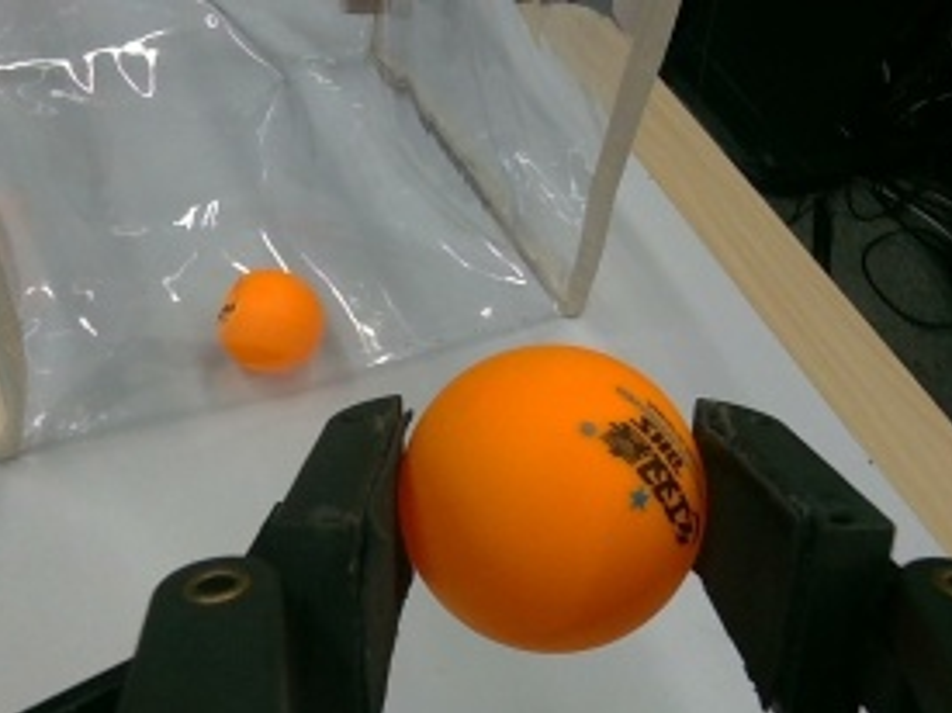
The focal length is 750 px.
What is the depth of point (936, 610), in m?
0.07
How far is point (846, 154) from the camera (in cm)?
157.0
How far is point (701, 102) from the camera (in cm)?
161.3
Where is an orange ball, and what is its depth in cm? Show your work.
Pixel: (552, 507)
Edge pixels: (552, 347), (552, 648)
Size in the image = 648 - 347 = 301 px
Real size ≈ 3.6 cm
Distance = focal length · real size / size in the image = 750 · 3.6 / 301 = 9.0 cm
